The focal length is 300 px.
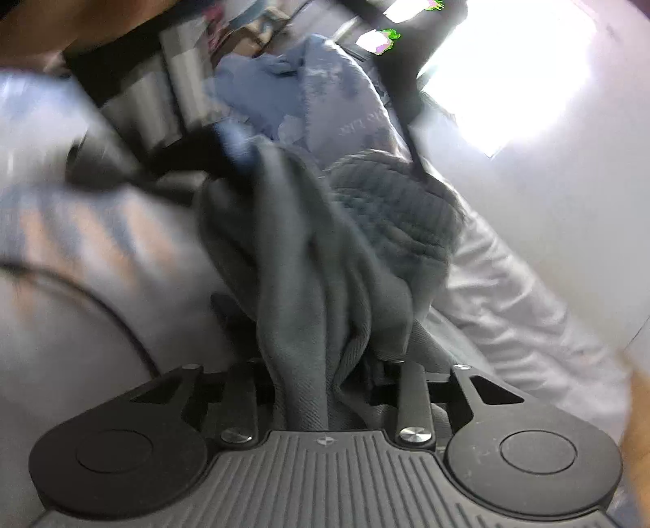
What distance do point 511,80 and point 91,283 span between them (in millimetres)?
1625

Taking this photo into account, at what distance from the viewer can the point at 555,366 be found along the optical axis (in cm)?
47.1

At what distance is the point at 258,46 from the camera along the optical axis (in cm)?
108.7

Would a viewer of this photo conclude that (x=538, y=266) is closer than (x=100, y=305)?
No

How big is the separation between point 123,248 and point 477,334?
55.6cm

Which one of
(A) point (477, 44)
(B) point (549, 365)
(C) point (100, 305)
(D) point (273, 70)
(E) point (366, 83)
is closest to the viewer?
(C) point (100, 305)

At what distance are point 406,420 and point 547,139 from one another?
4.666 feet

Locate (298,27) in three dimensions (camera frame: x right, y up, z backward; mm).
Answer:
(-134, 1312, -1204)

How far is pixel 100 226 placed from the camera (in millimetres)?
142

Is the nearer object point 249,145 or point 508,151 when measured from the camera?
point 249,145

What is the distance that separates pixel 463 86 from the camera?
3.638 ft

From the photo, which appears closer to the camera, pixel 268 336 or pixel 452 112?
pixel 268 336

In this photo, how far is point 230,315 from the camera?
163 millimetres

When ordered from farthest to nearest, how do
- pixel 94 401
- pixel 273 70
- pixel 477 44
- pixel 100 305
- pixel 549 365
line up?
pixel 477 44 > pixel 273 70 > pixel 549 365 > pixel 100 305 > pixel 94 401

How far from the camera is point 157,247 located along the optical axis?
0.560 ft

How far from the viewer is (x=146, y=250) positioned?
0.16 m

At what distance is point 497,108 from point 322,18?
0.99 metres

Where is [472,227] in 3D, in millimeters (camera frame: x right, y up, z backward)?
(389, 125, -723)

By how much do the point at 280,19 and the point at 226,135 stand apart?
1.49m

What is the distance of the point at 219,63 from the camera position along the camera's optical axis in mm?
858

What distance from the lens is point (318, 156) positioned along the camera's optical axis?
2.302 feet

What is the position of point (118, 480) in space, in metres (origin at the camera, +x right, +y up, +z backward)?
(-0.037, -0.037, -0.036)

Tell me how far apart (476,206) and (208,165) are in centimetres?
120.7
